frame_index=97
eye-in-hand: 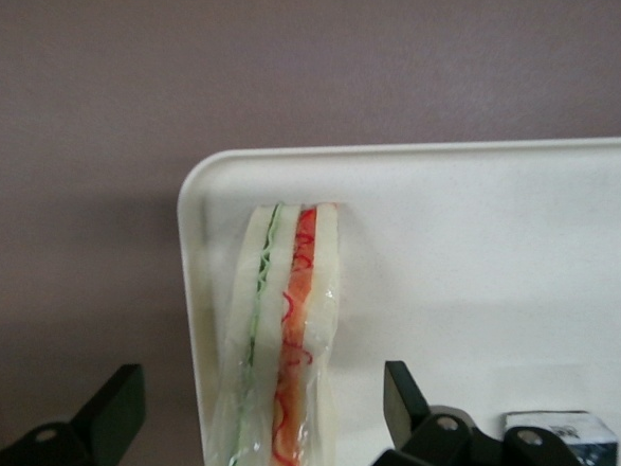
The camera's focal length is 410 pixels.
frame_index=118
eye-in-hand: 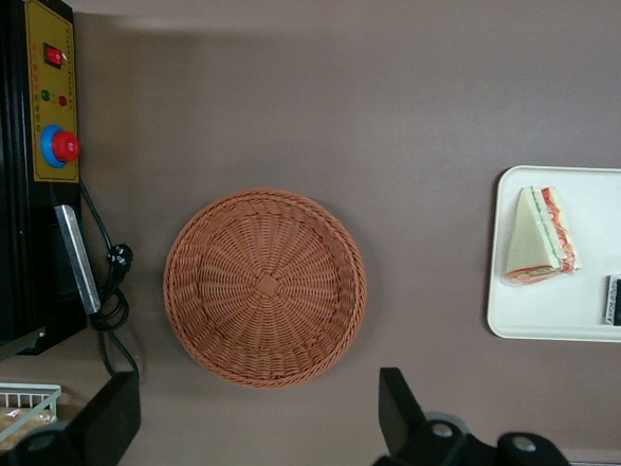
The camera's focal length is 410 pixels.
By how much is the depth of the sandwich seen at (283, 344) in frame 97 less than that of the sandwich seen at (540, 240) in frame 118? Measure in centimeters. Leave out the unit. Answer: 39.7
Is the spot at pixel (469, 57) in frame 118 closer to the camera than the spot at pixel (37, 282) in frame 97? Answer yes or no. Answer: No
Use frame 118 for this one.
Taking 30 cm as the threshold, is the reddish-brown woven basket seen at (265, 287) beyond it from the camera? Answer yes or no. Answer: Yes
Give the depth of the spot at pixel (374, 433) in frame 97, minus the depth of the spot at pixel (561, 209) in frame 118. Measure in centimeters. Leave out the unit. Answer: -35.1
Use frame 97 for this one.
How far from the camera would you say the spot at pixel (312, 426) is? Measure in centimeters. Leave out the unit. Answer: 17.5
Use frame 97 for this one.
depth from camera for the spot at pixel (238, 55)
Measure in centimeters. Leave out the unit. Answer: 22.5
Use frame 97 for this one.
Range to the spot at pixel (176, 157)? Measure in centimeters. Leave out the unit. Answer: 23.8
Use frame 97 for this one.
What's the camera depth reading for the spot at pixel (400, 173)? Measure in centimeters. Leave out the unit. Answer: 22.9
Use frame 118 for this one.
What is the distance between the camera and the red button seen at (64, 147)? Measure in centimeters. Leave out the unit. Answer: 55.9
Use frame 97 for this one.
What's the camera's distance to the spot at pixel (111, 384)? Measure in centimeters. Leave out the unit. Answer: 12.9
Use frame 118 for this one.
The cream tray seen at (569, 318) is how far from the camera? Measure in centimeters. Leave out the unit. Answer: 63.2
